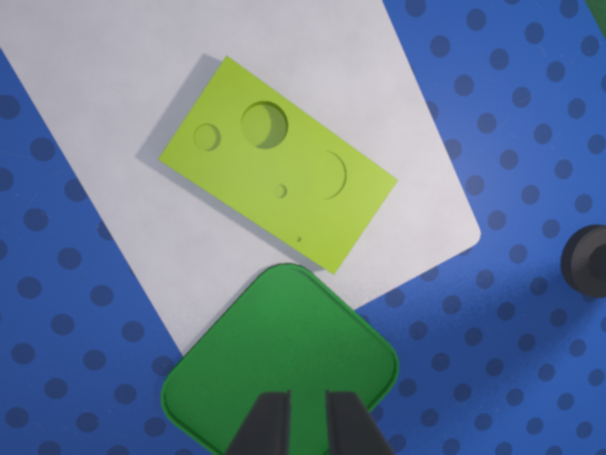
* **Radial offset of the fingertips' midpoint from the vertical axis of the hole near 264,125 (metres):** 0.106
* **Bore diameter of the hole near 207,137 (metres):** 0.027
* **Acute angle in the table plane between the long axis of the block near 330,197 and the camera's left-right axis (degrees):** 34
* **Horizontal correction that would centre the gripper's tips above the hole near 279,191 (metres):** 0.043
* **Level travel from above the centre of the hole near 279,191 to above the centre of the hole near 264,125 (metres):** 0.069
